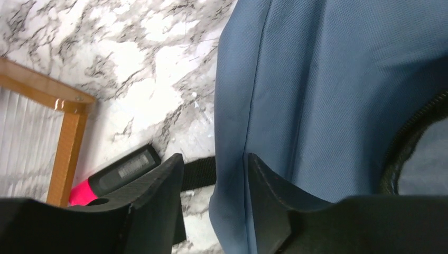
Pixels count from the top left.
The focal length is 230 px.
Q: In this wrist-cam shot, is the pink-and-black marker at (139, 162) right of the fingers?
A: nope
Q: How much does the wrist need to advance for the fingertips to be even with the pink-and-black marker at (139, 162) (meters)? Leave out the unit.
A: 0.032
